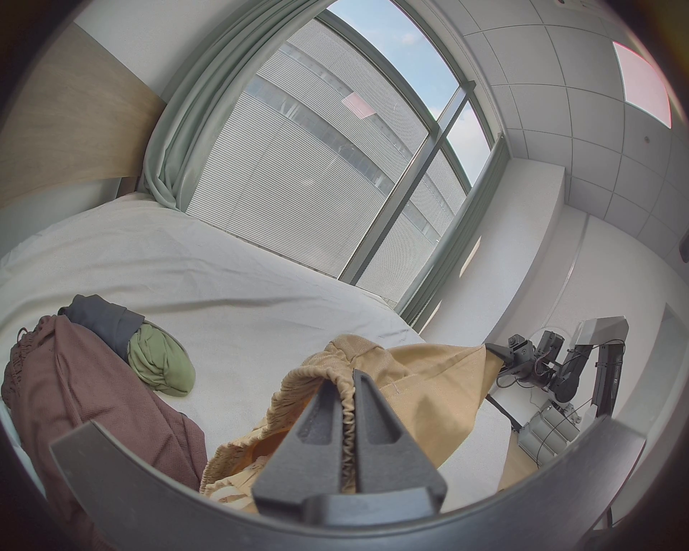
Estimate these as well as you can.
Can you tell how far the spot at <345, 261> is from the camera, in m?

approximately 1.61 meters

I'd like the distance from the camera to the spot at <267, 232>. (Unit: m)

approximately 1.19 meters

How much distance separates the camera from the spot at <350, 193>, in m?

approximately 1.35 meters

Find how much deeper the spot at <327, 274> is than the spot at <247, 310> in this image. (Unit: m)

approximately 1.08 meters

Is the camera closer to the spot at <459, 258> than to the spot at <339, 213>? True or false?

false

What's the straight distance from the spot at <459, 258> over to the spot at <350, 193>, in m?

approximately 1.53 meters

